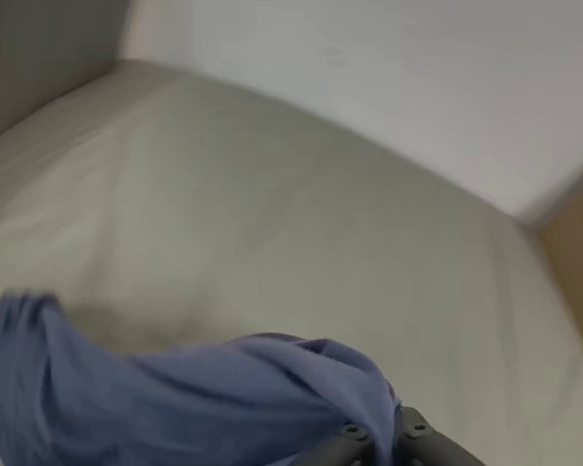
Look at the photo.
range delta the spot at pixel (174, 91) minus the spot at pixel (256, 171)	14.8 centimeters
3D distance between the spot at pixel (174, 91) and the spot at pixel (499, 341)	90.2 centimeters
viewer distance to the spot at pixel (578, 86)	61.3 centimeters
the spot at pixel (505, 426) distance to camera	34.0 centimeters
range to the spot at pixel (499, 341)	46.9 centimeters
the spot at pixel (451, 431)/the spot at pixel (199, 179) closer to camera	The spot at pixel (451, 431)
